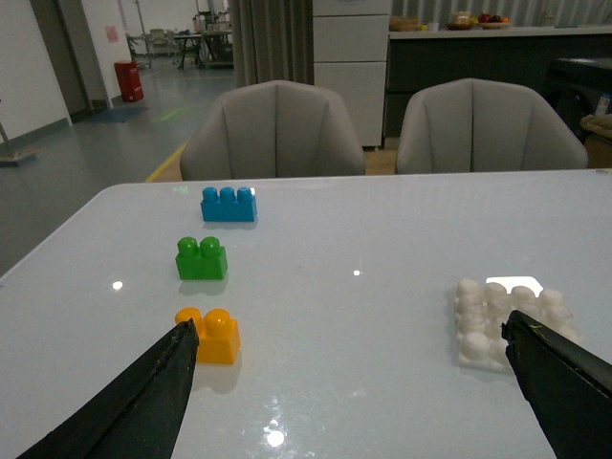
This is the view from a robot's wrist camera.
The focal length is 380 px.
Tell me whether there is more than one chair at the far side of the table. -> Yes, there are two.
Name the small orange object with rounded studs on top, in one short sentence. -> It is a toy building brick.
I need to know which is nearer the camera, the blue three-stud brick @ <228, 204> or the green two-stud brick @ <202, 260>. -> green two-stud brick
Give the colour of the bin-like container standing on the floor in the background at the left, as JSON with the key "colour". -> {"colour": "red"}
